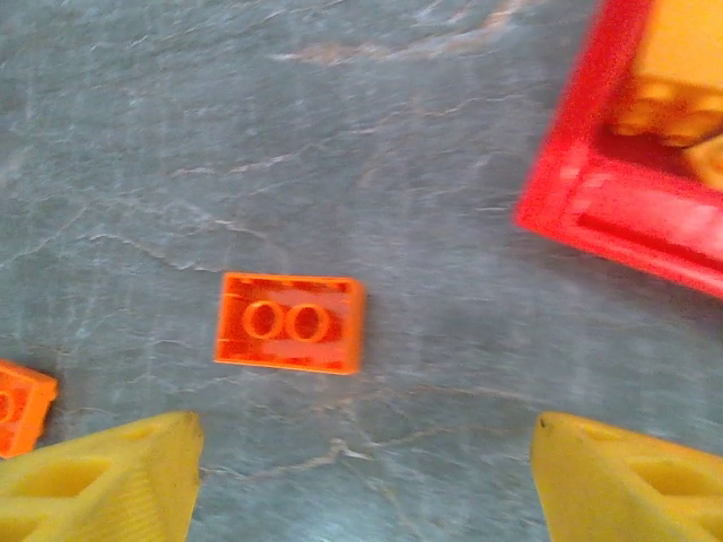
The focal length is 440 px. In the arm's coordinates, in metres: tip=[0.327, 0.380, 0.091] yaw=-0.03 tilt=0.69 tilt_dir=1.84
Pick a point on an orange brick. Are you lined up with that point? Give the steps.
Orange brick: at (289, 324)
Spot straight below the gripper: (412, 402)
Gap right in the image ≈ -0.039 m
Gap up in the image ≈ 0.027 m
Image right, in the arm's axes = (cos(yaw), sin(yaw)) = (cos(-0.03), sin(-0.03)) = (1.000, -0.030)
Image up, in the arm's axes = (-sin(yaw), cos(yaw)) = (0.030, 1.000)
Move = gap right × image right + gap up × image up = -0.039 × (1.000, -0.030) + 0.027 × (0.030, 1.000) = (-0.038, 0.028) m
Goal = tip + move = (0.327, 0.380) + (-0.038, 0.028) = (0.289, 0.408) m
Distance to move = √((-0.038)² + 0.028²) = 0.047 m
Lined up (within 0.02 m)? 0.047 ≥ 0.02, so no
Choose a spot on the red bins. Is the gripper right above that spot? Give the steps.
Red bins: at (610, 215)
Spot straight below the gripper: (412, 402)
Gap right in the image ≈ 0.061 m
Gap up in the image ≈ 0.055 m
Image right, in the arm's axes = (cos(yaw), sin(yaw)) = (cos(-0.03), sin(-0.03)) = (1.000, -0.030)
Image up, in the arm's axes = (-sin(yaw), cos(yaw)) = (0.030, 1.000)
Move = gap right × image right + gap up × image up = 0.061 × (1.000, -0.030) + 0.055 × (0.030, 1.000) = (0.063, 0.053) m
Goal = tip + move = (0.327, 0.380) + (0.063, 0.053) = (0.390, 0.433) m
Distance to move = √(0.063² + 0.053²) = 0.082 m
Lined up (within 0.02 m)? 0.082 ≥ 0.02, so no
